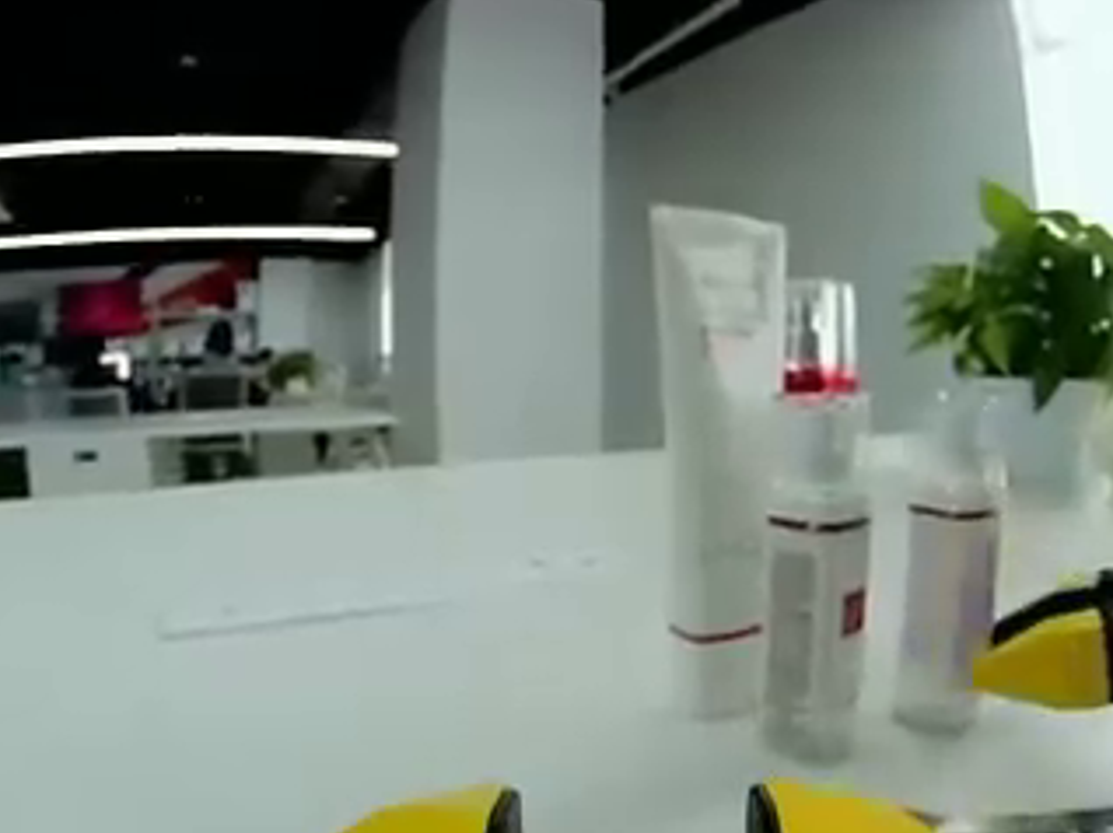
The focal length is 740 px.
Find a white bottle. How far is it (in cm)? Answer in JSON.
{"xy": [817, 509], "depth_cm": 22.2}
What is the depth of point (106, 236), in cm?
380.2
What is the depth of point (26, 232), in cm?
350.5
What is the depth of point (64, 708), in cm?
21.6
